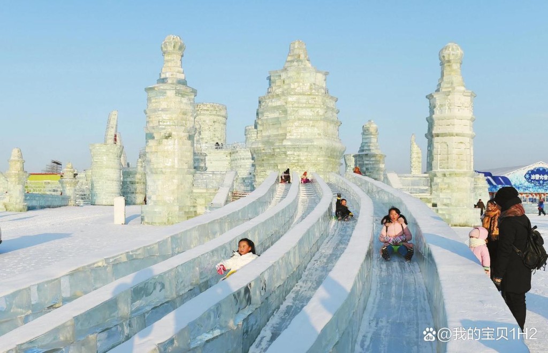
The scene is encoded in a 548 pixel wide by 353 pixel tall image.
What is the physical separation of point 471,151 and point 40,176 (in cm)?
4491

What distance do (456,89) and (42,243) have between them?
45.7 ft

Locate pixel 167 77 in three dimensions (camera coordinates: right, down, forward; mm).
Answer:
(-3796, -3510, 16984)

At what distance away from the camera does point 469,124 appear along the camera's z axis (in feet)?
54.8

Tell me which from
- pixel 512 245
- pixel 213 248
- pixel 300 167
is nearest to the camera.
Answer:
pixel 512 245

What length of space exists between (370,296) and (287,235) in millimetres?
1736

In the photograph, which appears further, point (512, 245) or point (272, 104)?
point (272, 104)

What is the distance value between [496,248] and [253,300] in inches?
103

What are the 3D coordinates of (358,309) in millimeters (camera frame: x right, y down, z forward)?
(878, 1391, 4977)

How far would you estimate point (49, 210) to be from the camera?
1064 inches

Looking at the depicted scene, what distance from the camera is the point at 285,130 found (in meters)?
20.3

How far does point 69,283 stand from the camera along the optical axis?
5238mm

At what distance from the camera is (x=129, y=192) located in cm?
3300

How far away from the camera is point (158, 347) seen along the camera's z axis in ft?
10.8

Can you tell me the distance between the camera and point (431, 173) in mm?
16656

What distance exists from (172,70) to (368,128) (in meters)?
12.6

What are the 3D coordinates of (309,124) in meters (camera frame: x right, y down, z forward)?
(1.48, -2.18, 20.12)

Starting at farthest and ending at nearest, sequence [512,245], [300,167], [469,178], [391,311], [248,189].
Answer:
[248,189], [300,167], [469,178], [391,311], [512,245]

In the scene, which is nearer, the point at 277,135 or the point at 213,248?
the point at 213,248

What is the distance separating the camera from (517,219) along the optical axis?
4.46m

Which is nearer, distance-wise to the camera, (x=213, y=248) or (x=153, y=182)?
(x=213, y=248)

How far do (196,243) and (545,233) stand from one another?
1225 cm

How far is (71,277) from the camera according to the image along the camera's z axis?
526cm
